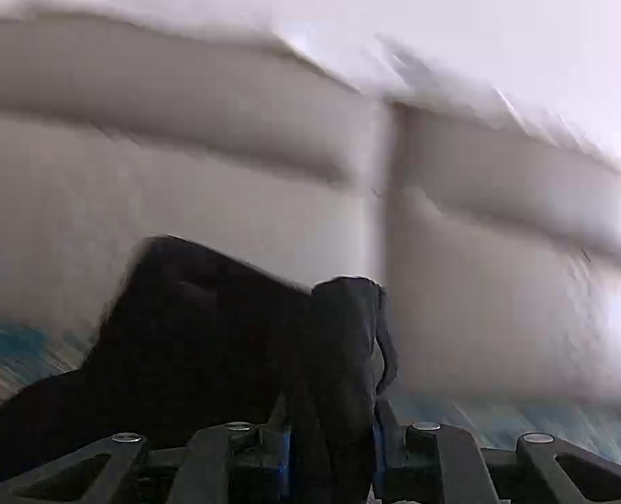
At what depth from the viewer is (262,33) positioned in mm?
508

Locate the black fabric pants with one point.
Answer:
(215,354)

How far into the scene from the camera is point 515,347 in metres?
0.629

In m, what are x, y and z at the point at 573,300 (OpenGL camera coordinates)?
(0.359, -0.063, -0.634)

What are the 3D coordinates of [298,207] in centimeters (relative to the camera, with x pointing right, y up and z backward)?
(-1.2, 4.5, -52.1)

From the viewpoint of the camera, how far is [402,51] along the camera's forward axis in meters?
0.554

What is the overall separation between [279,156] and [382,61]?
16.8 centimetres

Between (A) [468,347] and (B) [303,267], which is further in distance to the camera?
(A) [468,347]

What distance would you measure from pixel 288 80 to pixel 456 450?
18.59 inches

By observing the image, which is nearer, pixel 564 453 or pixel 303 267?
pixel 564 453

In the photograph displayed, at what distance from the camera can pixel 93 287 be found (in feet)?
1.674

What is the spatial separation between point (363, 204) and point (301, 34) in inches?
7.78

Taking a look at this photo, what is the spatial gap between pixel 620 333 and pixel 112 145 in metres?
0.730

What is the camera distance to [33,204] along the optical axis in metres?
0.492

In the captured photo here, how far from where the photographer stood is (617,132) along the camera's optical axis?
648 millimetres

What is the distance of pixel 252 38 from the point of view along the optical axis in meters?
0.508

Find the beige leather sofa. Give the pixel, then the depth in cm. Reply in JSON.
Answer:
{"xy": [118, 176], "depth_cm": 49.9}

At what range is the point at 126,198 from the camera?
19.72 inches

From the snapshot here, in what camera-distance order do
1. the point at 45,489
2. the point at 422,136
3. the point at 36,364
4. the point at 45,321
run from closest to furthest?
the point at 45,489 < the point at 36,364 < the point at 45,321 < the point at 422,136
